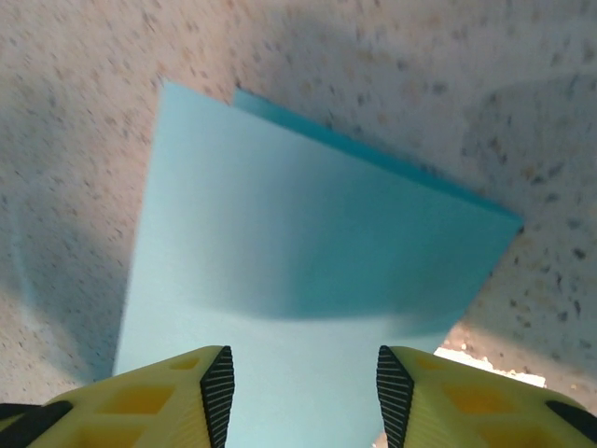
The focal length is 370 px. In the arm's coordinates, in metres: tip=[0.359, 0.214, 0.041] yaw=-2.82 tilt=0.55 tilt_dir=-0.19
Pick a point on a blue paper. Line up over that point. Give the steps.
Blue paper: pixel (289, 251)
Spot straight below the gripper: (334, 332)
Gap right in the image ≈ -0.010 m
Gap up in the image ≈ 0.026 m
Image right, in the arm's axes = (cos(yaw), sin(yaw)) = (cos(-2.82), sin(-2.82)) = (-0.949, -0.316)
Image up, in the arm's axes = (-sin(yaw), cos(yaw)) = (0.316, -0.949)
Move = gap right × image right + gap up × image up = -0.010 × (-0.949, -0.316) + 0.026 × (0.316, -0.949) = (0.018, -0.022) m
Target = tip + move = (0.359, 0.214) + (0.018, -0.022) = (0.377, 0.192) m
Distance to move = √(0.018² + (-0.022)²) = 0.028 m
Lined up before the move (within 0.02 m)? 0.028 ≥ 0.02, so no
